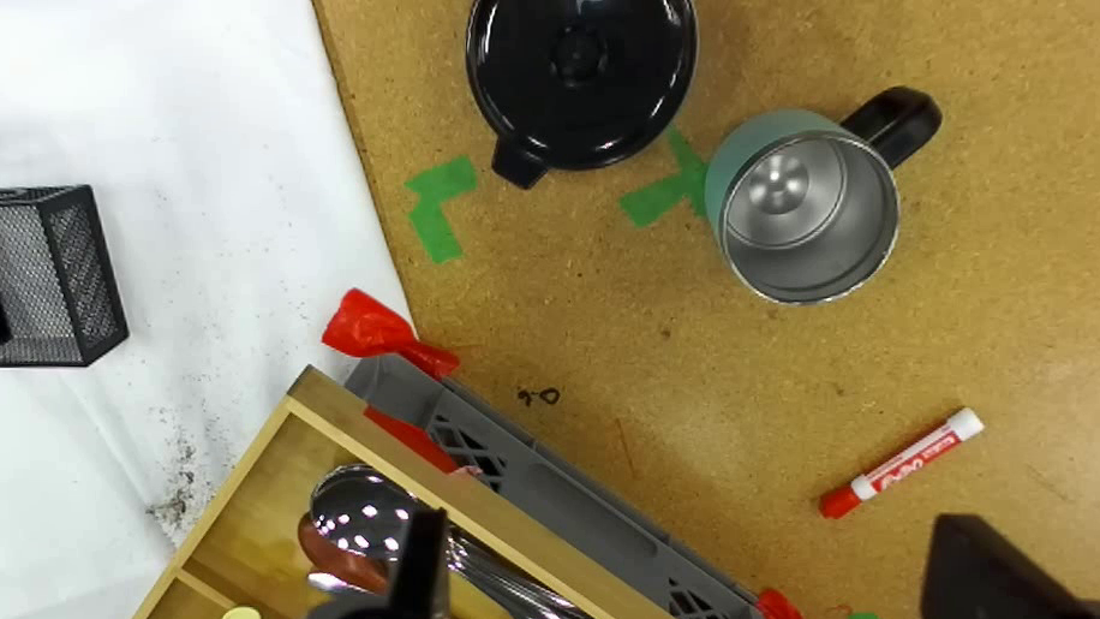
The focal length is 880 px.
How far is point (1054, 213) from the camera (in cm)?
54.2
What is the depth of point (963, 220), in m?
0.55
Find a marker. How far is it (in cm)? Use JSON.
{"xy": [904, 465], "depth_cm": 60.6}
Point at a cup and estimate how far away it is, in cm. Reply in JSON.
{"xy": [803, 209], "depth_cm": 54.4}
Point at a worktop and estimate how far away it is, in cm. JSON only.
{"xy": [1093, 289], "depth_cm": 55.9}
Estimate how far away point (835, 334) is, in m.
0.59
